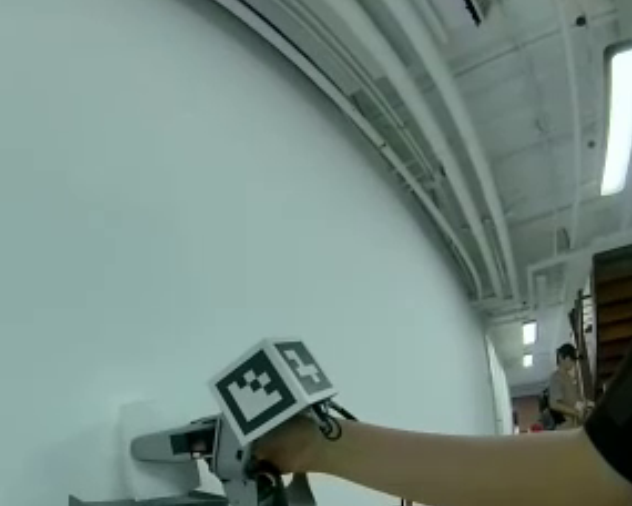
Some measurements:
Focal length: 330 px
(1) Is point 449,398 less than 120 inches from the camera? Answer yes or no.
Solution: Yes.
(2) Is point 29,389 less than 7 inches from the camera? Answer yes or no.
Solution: No.
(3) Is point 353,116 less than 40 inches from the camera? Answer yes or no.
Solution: No.
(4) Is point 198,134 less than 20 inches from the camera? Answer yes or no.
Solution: No.
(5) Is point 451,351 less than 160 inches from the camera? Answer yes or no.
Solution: Yes.
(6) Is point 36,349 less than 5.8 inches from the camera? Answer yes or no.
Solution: No.
